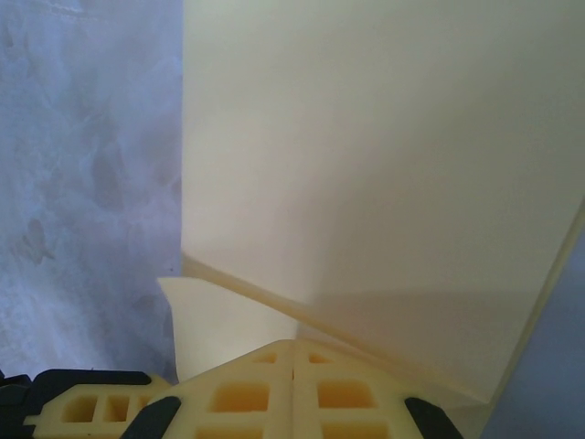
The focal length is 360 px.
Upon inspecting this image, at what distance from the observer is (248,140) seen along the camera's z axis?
0.314ft

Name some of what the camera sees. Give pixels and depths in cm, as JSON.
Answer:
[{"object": "paper", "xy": [384, 165], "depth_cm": 7.5}]

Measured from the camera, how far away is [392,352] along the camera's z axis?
0.275 feet

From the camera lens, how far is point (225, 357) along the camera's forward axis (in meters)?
0.12

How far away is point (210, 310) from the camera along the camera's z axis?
122mm

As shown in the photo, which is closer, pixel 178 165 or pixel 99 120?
pixel 178 165

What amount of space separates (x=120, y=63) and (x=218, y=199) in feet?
0.21

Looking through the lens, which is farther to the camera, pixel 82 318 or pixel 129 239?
pixel 82 318

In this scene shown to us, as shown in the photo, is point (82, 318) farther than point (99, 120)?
Yes

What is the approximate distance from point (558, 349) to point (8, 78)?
0.24 metres

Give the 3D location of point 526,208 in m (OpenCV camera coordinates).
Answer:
(0.041, -0.003, 0.063)

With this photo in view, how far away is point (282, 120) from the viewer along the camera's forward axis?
3.47 inches

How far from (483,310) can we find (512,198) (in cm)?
2.3

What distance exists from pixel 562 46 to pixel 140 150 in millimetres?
120

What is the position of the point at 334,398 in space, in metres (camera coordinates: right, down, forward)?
(0.008, 0.035, 0.072)

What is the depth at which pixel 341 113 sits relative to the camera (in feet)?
0.26

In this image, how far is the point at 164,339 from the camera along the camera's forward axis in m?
0.15

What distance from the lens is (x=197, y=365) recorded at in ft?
0.45
